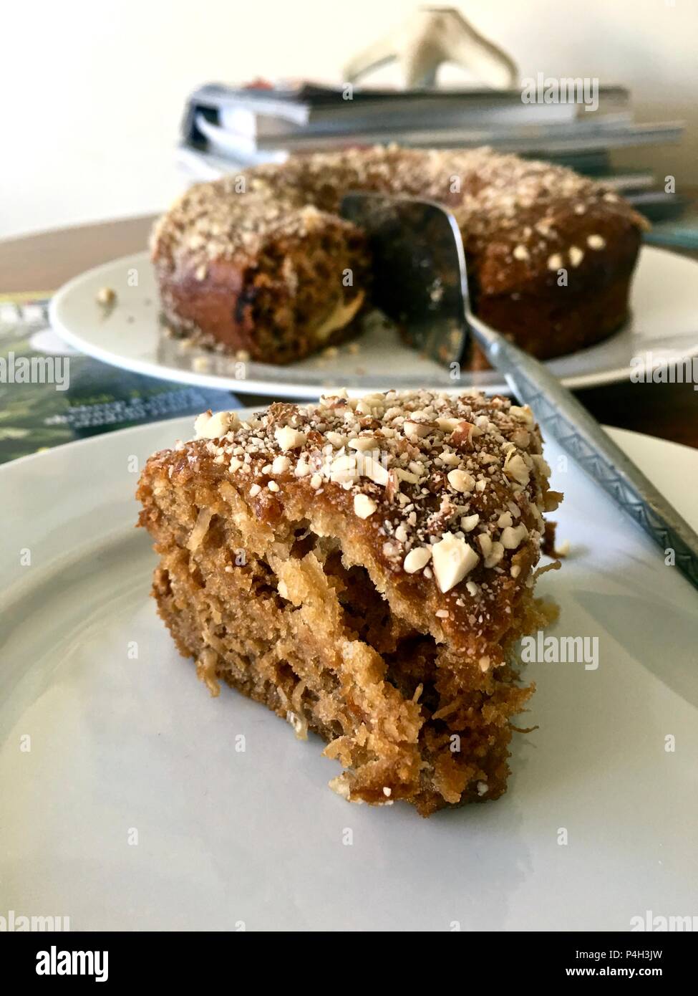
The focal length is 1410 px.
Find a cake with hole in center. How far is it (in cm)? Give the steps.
Location: (323, 266)
Endpoints: (155, 258), (637, 242)
Size in pixels = √((637 − 155)² + (258 − 242)²) = 482 px
Physical size ≈ 23.3 cm
Depth = focal length × physical size / size in pixels = 1410 × 23.3 / 482 = 68.2 cm
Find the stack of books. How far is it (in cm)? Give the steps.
Location: (422, 125)
Endpoints: (186, 117), (676, 137)
Size in pixels = √((676 − 186)² + (137 − 117)²) = 490 px
Physical size ≈ 29.2 cm
Depth = focal length × physical size / size in pixels = 1410 × 29.2 / 490 = 84.0 cm
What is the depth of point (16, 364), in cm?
65.4
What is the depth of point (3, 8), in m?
1.128
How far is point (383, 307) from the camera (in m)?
0.729
